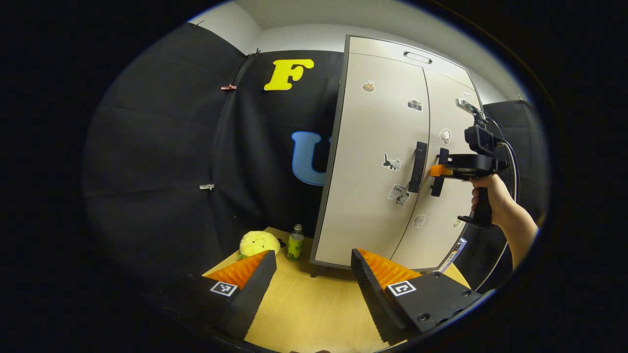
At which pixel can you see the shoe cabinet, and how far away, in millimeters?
[373,195], 403 millimeters

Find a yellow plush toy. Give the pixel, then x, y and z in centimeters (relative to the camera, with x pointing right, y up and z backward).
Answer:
(258,243), at (-22.4, -30.9, -57.6)

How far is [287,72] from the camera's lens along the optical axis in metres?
0.765

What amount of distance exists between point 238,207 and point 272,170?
37.1 cm

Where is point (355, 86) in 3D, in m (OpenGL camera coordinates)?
(0.122, 0.299, -0.361)

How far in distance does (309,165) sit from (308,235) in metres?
0.491

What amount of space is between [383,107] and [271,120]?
0.659 metres

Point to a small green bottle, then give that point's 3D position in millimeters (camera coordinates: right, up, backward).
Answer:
(296, 242), at (-67, -299, -591)

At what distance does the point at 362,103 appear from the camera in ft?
1.203

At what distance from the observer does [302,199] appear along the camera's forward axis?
891 millimetres

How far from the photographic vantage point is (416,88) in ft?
1.042

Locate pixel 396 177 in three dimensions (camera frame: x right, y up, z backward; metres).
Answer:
(0.225, 0.003, -0.379)

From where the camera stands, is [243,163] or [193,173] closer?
[193,173]

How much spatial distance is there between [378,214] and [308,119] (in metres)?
0.664

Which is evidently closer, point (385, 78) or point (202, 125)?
point (385, 78)

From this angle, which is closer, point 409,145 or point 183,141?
point 409,145

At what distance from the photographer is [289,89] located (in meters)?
0.789

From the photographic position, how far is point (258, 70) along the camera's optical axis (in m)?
0.769

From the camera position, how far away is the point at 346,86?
14.43 inches

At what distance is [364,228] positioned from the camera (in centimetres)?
42.5

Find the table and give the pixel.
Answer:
(314,309)
